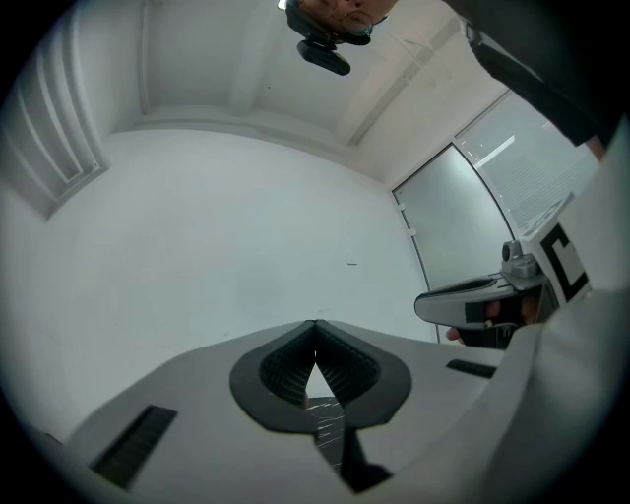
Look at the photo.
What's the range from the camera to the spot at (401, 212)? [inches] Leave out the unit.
60.5
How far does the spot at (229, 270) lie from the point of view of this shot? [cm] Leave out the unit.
64.1
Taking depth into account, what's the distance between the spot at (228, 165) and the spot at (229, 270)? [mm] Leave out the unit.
689
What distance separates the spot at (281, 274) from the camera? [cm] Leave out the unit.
74.9
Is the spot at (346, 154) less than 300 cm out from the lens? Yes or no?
Yes
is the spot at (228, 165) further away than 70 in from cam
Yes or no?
No
